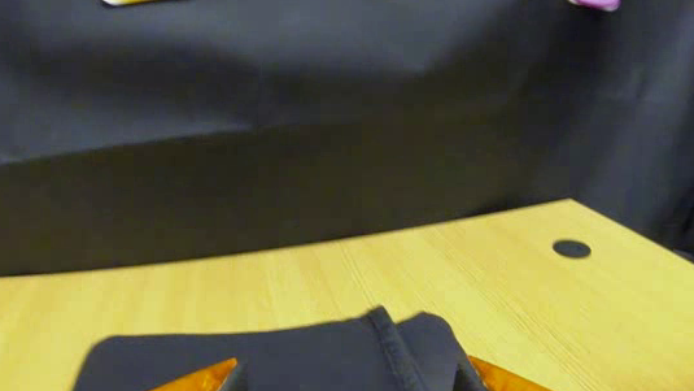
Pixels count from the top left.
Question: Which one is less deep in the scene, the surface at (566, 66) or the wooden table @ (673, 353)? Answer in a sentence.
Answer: When the surface at (566, 66) and the wooden table @ (673, 353) are compared by distance to the camera, the closer is the wooden table @ (673, 353).

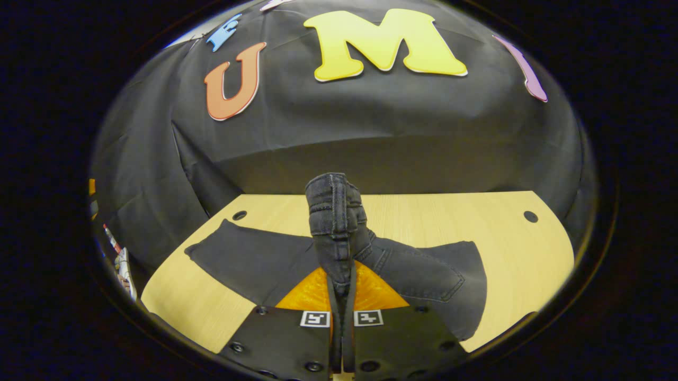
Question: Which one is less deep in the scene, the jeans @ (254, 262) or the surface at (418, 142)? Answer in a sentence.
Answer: When the jeans @ (254, 262) and the surface at (418, 142) are compared by distance to the camera, the closer is the jeans @ (254, 262).

